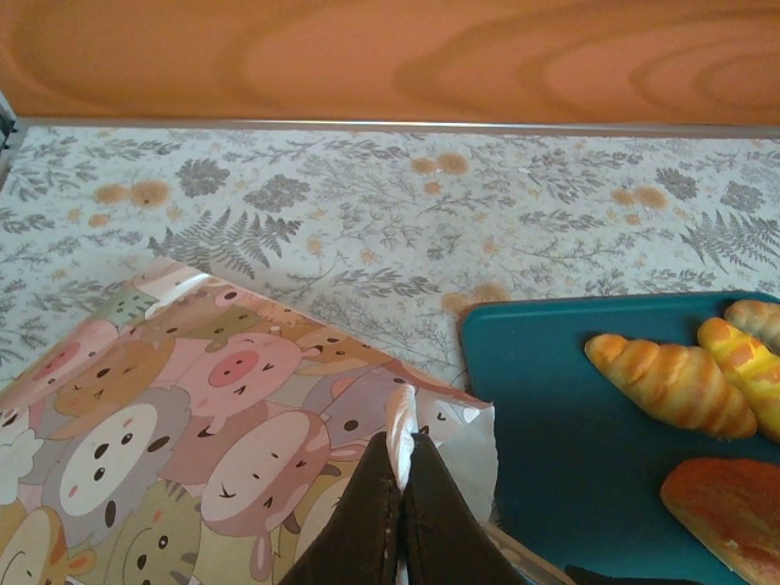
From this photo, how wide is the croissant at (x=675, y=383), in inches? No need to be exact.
Roughly 3 inches.

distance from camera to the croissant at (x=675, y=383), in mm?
I'd estimate 402 millimeters.

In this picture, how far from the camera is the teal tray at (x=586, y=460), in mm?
It's roughly 402 millimeters from the lens.

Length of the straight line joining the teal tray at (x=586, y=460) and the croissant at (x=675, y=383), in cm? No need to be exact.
About 10 centimeters.

